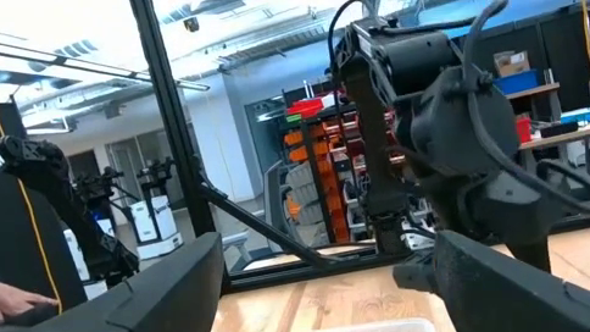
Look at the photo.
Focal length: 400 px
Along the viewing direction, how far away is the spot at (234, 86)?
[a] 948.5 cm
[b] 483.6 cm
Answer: b
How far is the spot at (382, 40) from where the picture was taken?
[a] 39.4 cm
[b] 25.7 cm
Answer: a
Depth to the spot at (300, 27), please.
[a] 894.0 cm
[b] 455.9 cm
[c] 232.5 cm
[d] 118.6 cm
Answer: b
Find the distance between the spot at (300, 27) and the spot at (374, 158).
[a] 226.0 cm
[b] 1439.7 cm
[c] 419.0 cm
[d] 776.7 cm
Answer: c
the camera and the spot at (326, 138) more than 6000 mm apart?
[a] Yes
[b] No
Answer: b
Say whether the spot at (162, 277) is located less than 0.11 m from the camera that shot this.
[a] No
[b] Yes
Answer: b
